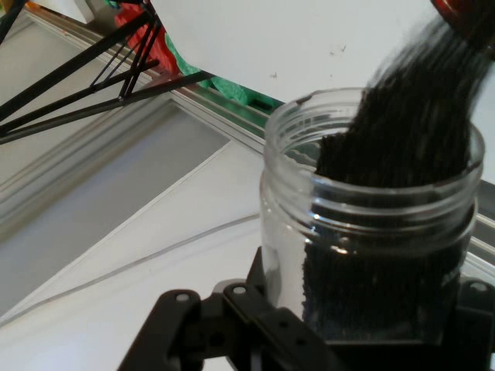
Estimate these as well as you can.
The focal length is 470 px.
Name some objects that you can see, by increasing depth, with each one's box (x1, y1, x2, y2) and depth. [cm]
green plastic object: [166, 33, 276, 107]; 87.3 cm
red plastic object: [115, 4, 179, 74]; 106.3 cm

